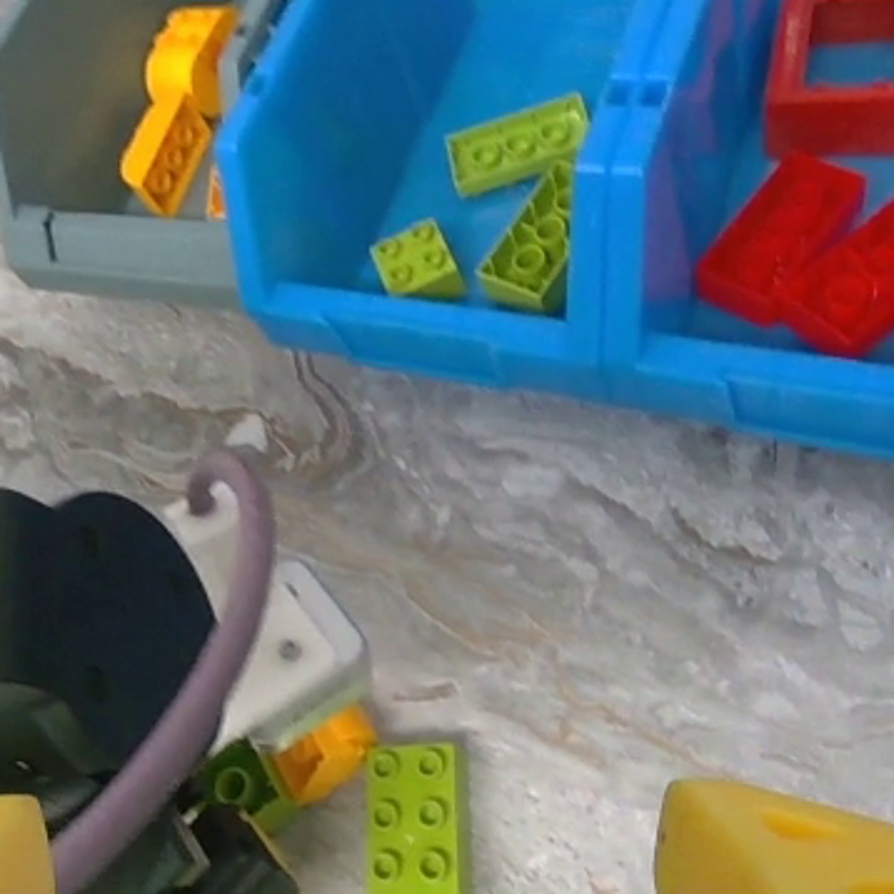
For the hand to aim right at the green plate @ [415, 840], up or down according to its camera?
Go down.

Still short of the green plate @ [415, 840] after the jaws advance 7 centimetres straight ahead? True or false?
true

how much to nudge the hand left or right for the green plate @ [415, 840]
Probably 2.4 centimetres right.

